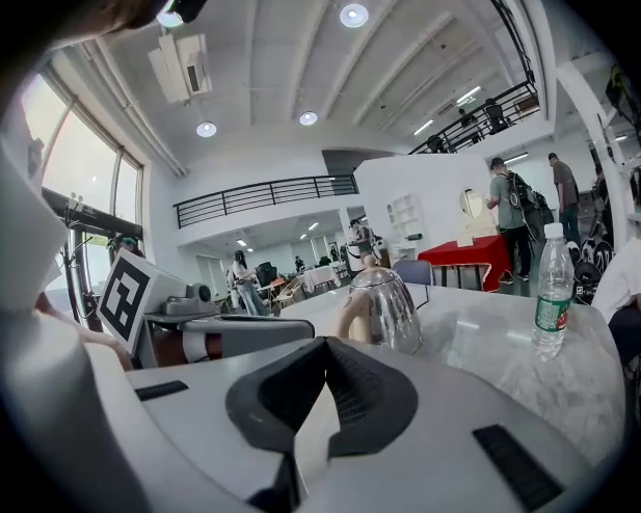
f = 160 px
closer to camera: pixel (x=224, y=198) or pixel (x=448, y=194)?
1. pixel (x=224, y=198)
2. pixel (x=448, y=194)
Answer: 2
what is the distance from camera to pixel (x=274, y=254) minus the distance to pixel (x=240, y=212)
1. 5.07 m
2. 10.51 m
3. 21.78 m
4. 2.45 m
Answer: 4
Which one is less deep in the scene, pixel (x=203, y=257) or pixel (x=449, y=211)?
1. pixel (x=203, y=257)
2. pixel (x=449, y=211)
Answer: 2
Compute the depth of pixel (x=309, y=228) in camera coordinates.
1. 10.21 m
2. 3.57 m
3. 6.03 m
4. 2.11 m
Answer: 3
